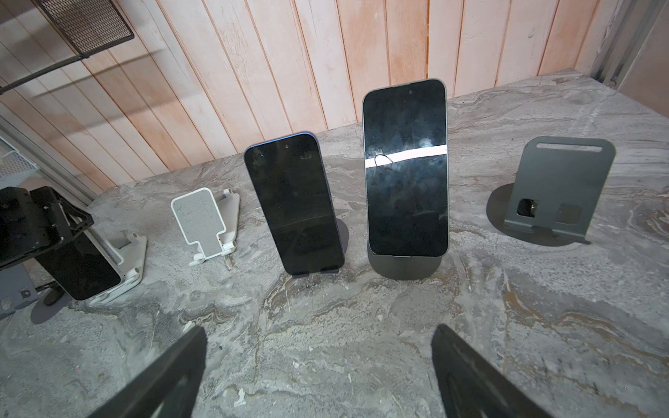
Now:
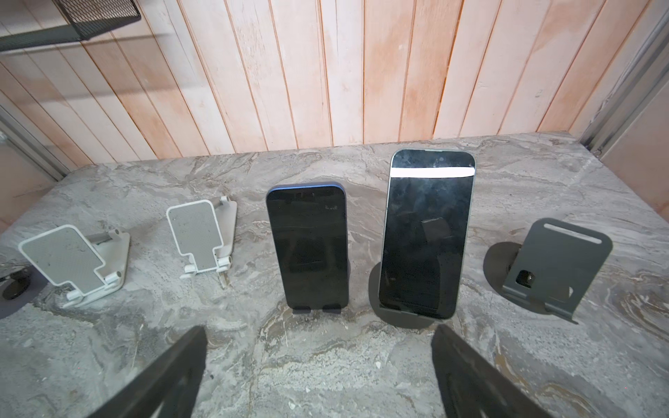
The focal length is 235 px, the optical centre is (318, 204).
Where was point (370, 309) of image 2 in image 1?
[370, 267]
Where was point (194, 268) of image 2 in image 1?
[202, 255]
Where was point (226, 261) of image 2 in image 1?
[230, 245]
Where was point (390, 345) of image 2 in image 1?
[391, 298]
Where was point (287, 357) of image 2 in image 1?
[290, 322]
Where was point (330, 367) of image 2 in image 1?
[332, 325]
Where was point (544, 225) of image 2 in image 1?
[536, 145]
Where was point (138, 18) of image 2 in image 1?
[132, 36]
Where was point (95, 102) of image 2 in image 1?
[110, 127]
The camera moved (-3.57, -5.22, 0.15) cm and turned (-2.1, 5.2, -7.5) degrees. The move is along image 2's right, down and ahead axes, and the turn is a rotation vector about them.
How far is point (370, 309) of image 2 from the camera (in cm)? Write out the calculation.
Match in image 1: (370, 267)
Lens distortion: small, but non-square pixels can throw off triangulation
Depth ≈ 28.1 cm
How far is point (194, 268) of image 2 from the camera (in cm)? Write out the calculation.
Match in image 1: (202, 255)
Lens distortion: small
Corrected for the turn = (202, 255) rotated by (2.1, -5.2, 7.5) degrees = (170, 231)
Disparity in y = 231 - 268 = -37 px
Pixels from centre = 231 - 204 = 27 px
Depth = (focal length · move down - pixels from centre · move ahead) / disparity = (235 · (-5.22) - 27 · 0.15) / (-37) = (-1226.7 - 4.05) / (-37) = -1230.75 / (-37) = 33.3 cm
